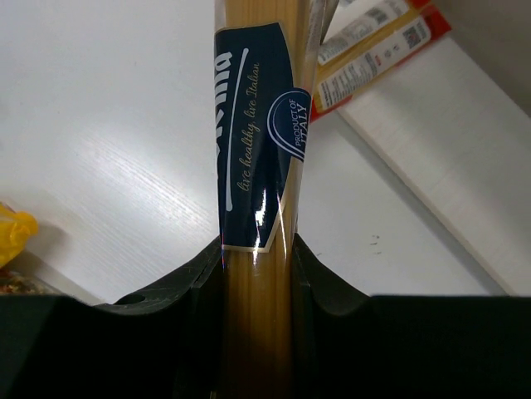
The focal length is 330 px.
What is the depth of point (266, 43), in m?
0.136
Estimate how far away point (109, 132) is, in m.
0.450
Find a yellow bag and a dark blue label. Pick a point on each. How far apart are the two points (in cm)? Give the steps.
Yellow bag: pixel (19, 226), depth ~ 35.9 cm
Dark blue label: pixel (262, 112), depth ~ 13.1 cm
Difference across the image ~ 28.6 cm
Depth difference = 35.9 - 13.1 = 22.8 cm
Straight-line distance = sqrt(difference across the image**2 + depth difference**2) = sqrt(28.6**2 + 22.8**2) = 36.6 cm
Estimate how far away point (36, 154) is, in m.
0.434
